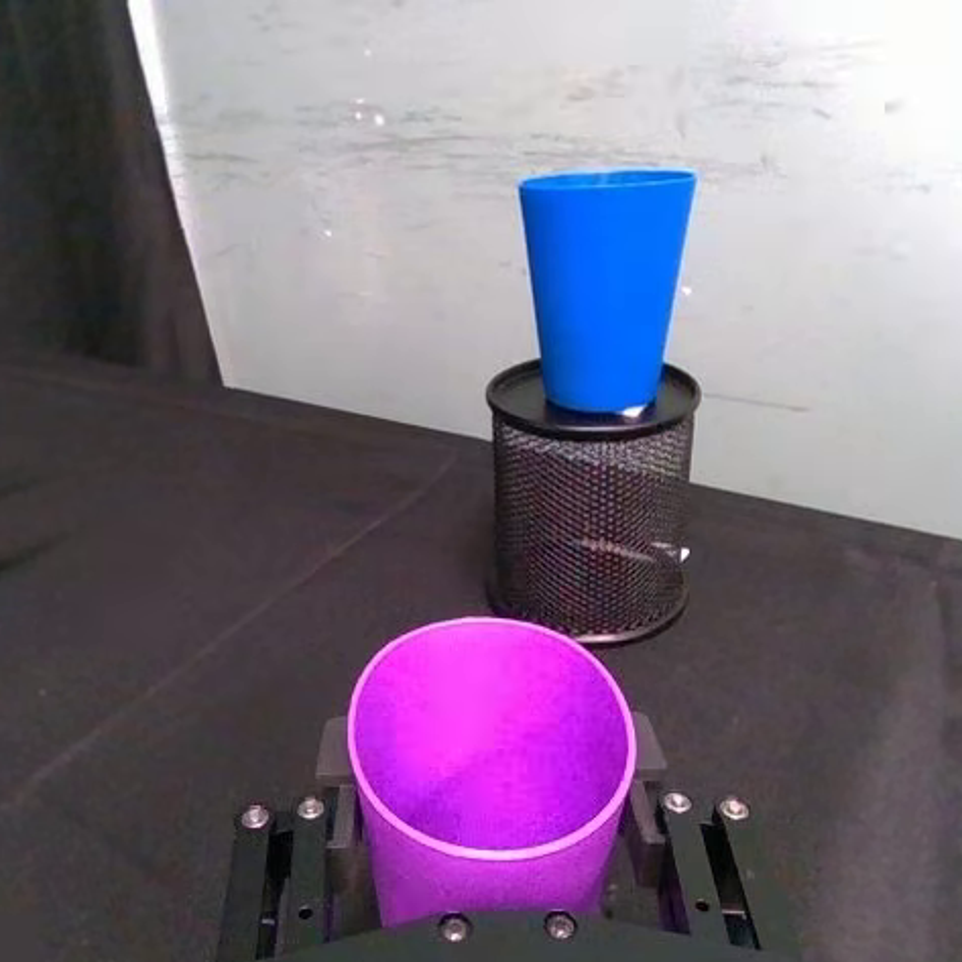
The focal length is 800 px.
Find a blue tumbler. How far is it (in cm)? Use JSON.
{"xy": [607, 285], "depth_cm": 27.6}
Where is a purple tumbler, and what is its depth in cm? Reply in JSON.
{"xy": [489, 782], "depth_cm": 17.5}
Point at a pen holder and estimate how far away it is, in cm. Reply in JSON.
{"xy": [590, 519], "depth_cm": 30.5}
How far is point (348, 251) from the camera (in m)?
0.882
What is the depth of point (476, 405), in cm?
86.7
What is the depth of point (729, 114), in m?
0.603
